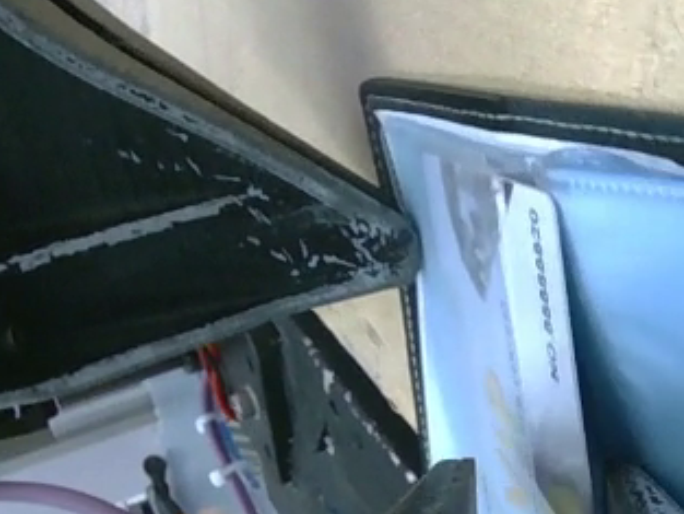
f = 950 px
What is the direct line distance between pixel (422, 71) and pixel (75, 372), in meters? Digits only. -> 0.079
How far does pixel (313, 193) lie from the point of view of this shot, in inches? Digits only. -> 7.0
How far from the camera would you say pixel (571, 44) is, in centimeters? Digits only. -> 12.8
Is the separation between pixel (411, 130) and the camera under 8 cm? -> no
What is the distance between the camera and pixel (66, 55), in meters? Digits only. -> 0.156
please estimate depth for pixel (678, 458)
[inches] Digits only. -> 4.6
